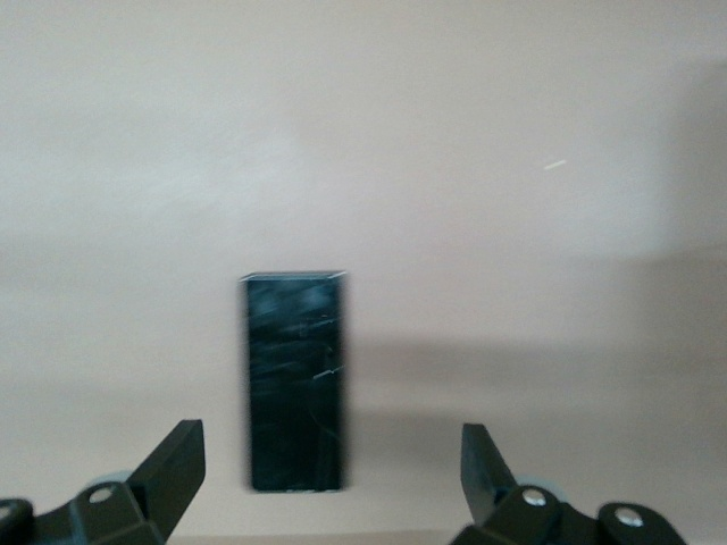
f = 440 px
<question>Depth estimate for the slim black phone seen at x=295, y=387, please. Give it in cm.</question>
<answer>32.3</answer>
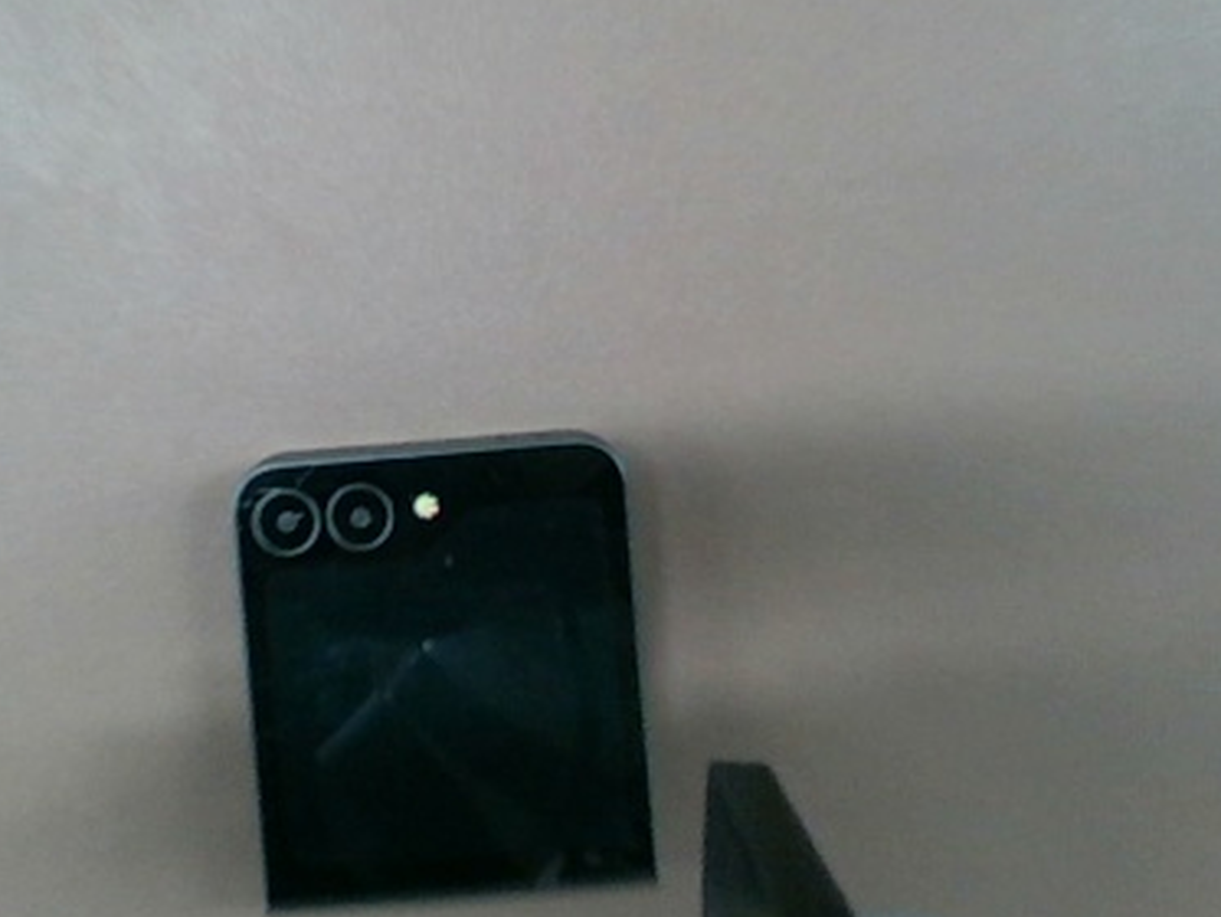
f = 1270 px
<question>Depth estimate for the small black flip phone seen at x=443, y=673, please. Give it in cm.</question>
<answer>23.0</answer>
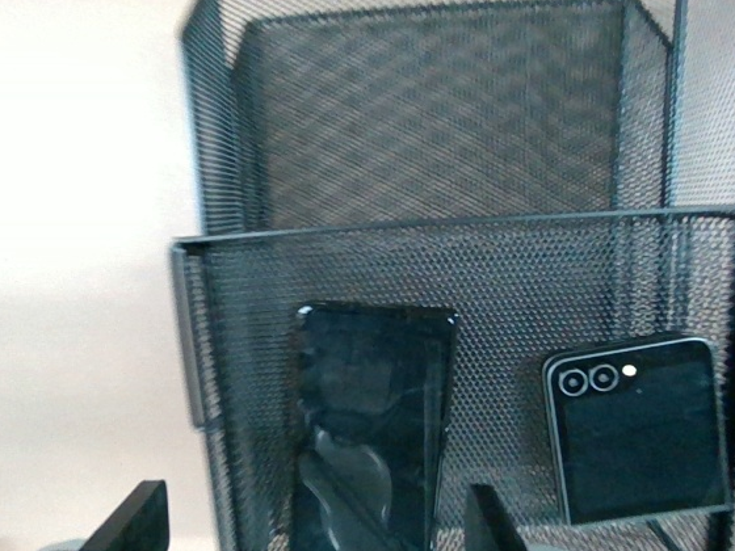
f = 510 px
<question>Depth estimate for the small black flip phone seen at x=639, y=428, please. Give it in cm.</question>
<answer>22.3</answer>
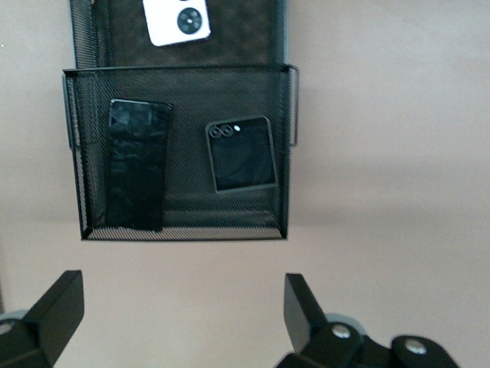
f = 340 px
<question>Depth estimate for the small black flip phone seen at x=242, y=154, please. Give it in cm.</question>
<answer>38.9</answer>
